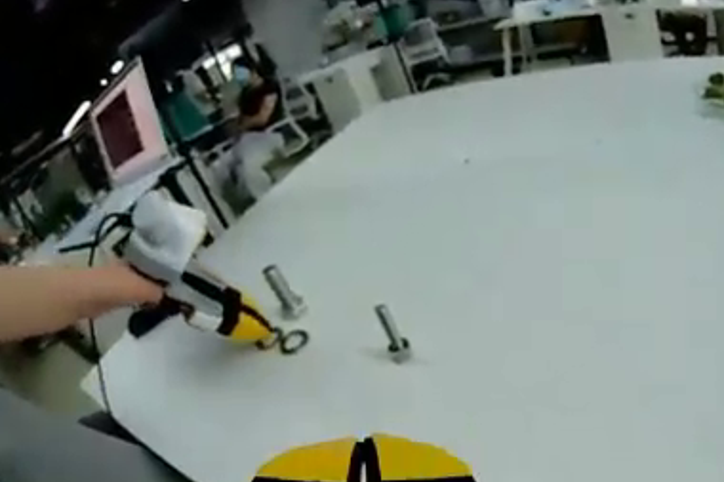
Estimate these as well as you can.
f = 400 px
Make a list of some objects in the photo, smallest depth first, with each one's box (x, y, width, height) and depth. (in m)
metal bolt: [375, 305, 37, 57]; 0.339 m
metal bolt: [263, 265, 44, 53]; 0.465 m
computer monitor: [90, 59, 78, 122]; 0.811 m
white desk: [295, 48, 115, 83]; 3.425 m
white office chair: [282, 78, 38, 42]; 3.765 m

